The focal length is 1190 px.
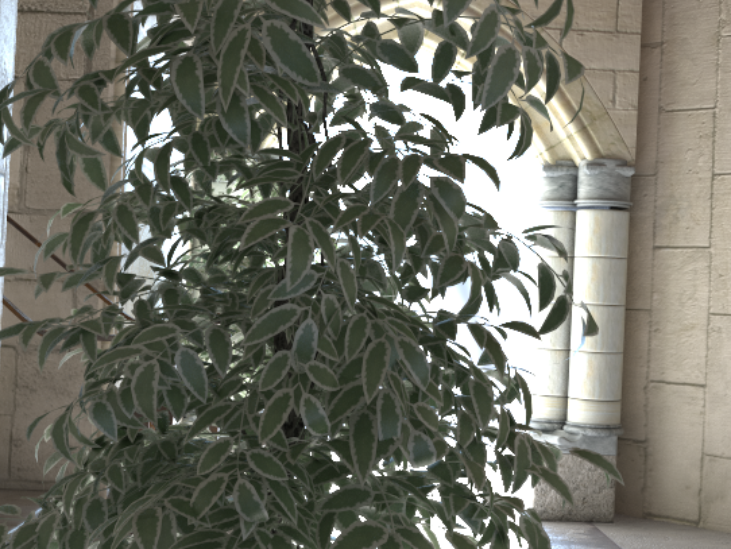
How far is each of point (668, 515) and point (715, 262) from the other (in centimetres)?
127

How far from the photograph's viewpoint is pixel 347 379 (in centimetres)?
124

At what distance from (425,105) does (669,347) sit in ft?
8.38

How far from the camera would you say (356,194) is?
1235 millimetres

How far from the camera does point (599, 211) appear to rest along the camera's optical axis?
227 inches

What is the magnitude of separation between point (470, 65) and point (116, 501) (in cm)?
481

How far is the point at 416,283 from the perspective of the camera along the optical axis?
171cm

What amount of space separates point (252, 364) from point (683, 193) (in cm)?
490

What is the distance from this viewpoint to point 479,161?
1.19 metres

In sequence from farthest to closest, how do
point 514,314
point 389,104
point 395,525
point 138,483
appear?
point 514,314 > point 389,104 > point 138,483 > point 395,525

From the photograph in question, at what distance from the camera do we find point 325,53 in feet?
5.49

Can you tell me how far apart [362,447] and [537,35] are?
1.66 feet

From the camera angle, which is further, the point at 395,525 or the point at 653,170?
the point at 653,170

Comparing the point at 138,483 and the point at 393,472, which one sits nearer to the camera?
the point at 138,483

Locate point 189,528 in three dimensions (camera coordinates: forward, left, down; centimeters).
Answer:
(130, 19, 28)

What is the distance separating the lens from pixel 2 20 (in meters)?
2.27

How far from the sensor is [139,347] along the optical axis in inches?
47.7

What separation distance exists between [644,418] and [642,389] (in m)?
0.15

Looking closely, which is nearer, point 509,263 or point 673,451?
point 509,263

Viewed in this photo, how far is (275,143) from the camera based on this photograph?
235 inches

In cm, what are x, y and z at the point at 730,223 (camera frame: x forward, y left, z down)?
(568, -175, -25)

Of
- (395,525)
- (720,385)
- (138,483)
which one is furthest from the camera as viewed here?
(720,385)

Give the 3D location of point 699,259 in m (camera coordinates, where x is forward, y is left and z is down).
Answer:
(5.78, -1.63, -0.07)
